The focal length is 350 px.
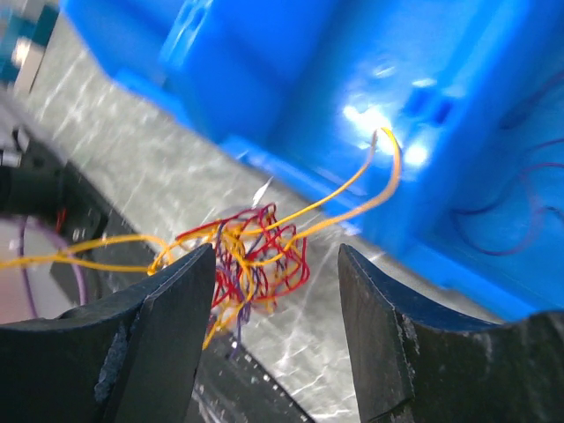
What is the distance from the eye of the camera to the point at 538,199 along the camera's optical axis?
207 millimetres

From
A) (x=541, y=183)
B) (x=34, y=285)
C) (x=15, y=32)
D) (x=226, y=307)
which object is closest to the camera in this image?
(x=541, y=183)

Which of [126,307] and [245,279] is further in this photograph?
[245,279]

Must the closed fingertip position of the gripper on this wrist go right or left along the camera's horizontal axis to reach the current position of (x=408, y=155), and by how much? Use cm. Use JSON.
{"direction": "right", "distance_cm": 5.4}

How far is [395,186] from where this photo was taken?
0.475 ft

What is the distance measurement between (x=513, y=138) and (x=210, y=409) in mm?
316

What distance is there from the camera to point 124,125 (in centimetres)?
39.8

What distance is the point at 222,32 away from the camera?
21.3 centimetres

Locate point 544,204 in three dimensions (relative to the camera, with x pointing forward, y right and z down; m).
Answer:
(0.206, 0.153, -0.003)

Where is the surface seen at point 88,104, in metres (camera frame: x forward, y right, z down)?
(0.435, -0.254, -0.134)

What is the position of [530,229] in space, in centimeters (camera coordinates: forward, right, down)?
(20.8, 14.6, 1.2)

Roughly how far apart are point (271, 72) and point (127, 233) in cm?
23.7

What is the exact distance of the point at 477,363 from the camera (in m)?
0.045

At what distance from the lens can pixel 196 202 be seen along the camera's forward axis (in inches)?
13.23

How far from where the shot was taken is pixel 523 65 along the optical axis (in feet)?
0.630

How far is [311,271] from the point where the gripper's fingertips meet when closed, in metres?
0.130

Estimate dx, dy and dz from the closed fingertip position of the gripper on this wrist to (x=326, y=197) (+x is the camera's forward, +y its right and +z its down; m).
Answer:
(0.062, 0.028, -0.026)

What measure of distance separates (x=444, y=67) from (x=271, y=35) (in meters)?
0.148

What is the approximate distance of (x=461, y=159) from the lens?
182mm

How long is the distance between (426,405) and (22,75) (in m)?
0.633

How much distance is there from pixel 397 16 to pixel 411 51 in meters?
0.032

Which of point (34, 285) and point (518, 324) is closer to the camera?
point (518, 324)

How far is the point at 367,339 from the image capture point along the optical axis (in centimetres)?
9.3

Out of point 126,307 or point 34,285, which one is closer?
point 126,307

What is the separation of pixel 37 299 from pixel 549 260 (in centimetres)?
53.7

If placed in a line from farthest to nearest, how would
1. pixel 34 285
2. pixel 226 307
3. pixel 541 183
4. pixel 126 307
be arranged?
pixel 34 285 → pixel 226 307 → pixel 541 183 → pixel 126 307

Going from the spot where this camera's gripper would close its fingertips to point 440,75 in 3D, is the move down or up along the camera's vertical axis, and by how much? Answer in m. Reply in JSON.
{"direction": "up", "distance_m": 0.072}
